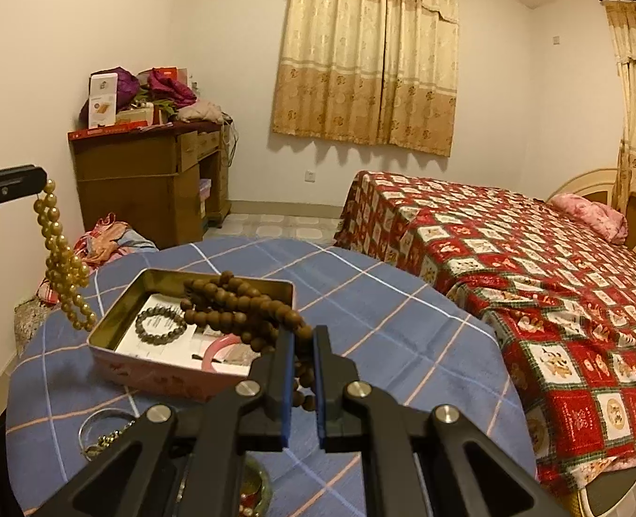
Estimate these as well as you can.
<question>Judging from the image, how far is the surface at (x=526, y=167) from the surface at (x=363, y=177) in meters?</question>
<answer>2.12m</answer>
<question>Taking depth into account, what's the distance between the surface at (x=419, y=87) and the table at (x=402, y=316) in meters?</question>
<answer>2.25m</answer>
